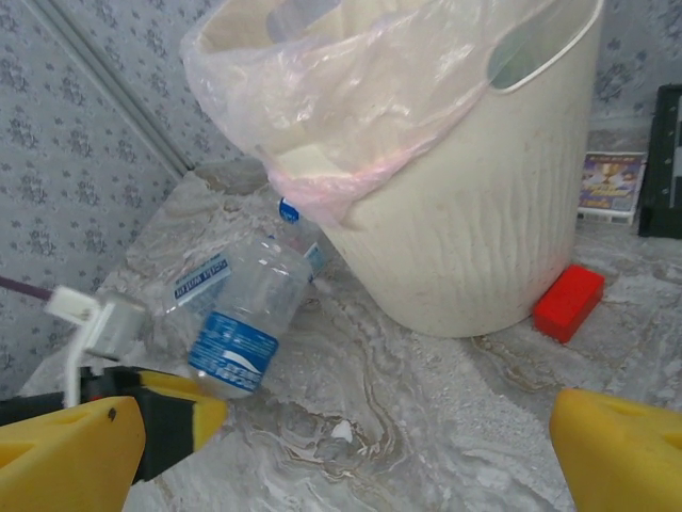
Prompt: Would the left-right distance between the labelled bottle at column 226, row 352 and the small red block at column 577, row 292 start shrinking if the labelled bottle at column 226, row 352 rolled toward the right of the picture?
Response: yes

Prompt: If you faced the camera, which of your ears, left or right, would be nearer to the labelled bottle at column 226, row 352?
Response: right

